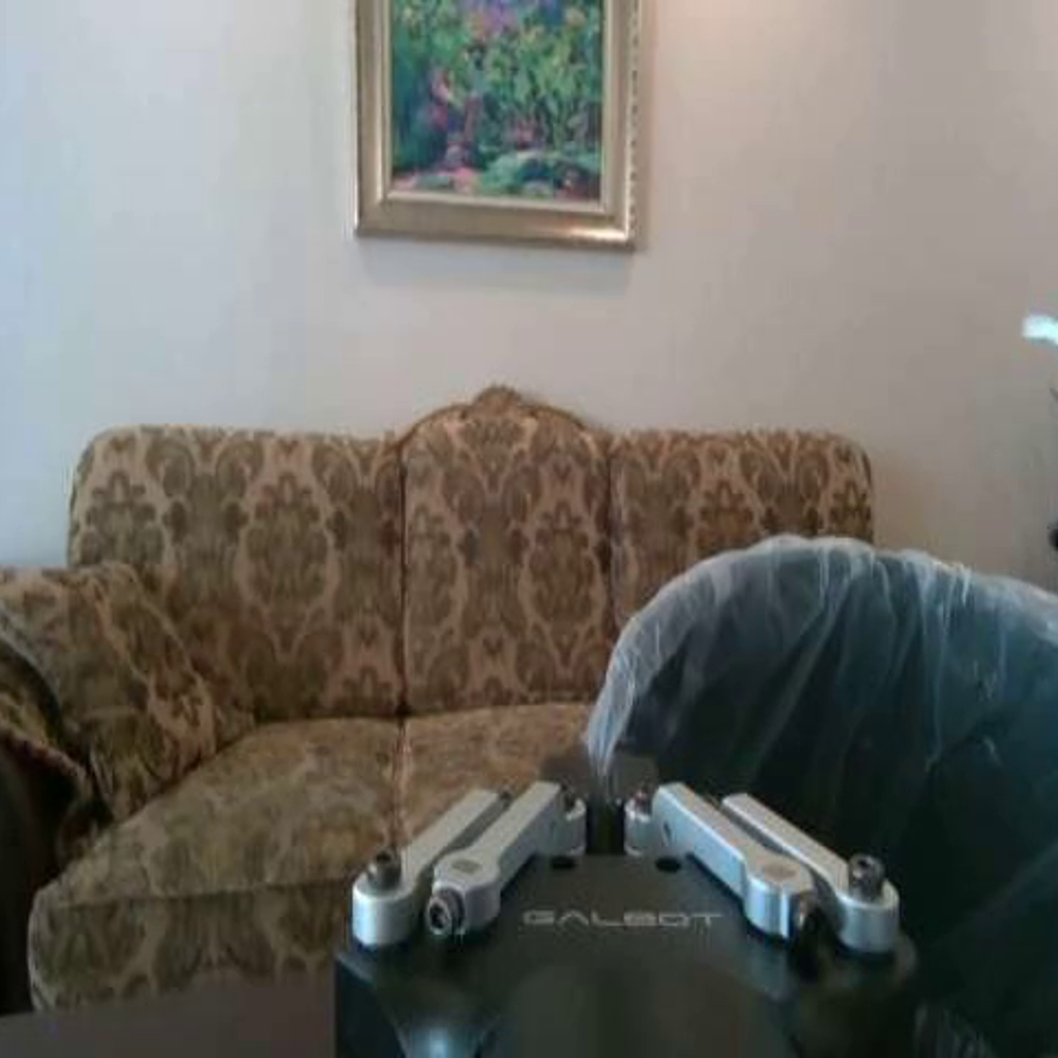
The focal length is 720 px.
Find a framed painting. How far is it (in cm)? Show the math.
Pixel: (492, 117)
Endpoints: (358, 125), (642, 125)
Span in the image = 642 - 358 = 284 px
True span: about 80.3 cm
Distance from the camera = focal length * true span / span in the image = 720 * 80.3 / 284 = 203.6 cm
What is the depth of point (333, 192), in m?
1.97
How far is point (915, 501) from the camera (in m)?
2.33
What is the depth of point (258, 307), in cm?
194.5
